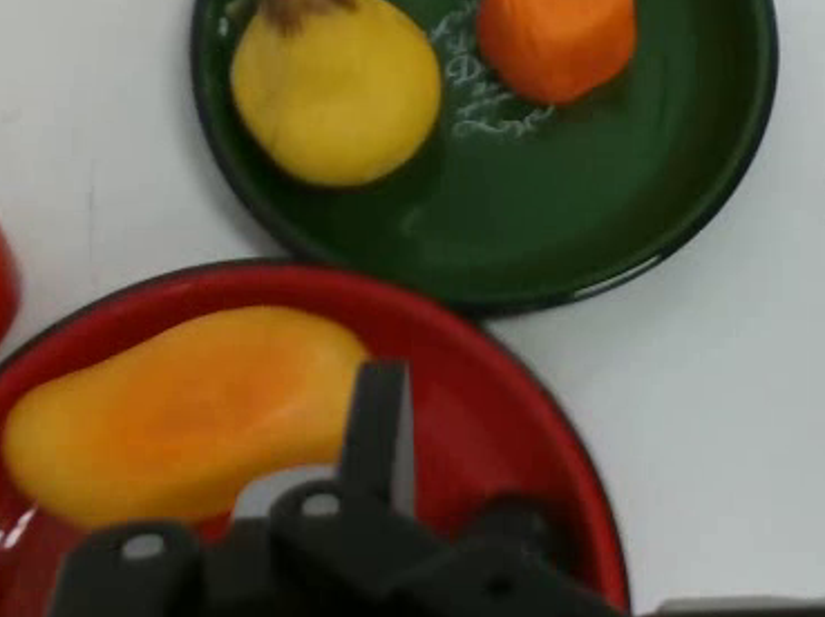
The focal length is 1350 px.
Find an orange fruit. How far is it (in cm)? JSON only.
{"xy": [557, 12], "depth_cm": 49.8}
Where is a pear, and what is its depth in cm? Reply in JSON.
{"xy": [334, 83], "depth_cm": 46.1}
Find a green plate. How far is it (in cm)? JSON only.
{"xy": [687, 141], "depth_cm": 52.2}
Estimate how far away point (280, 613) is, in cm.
12.7
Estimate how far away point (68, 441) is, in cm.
43.2
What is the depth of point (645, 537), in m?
0.47
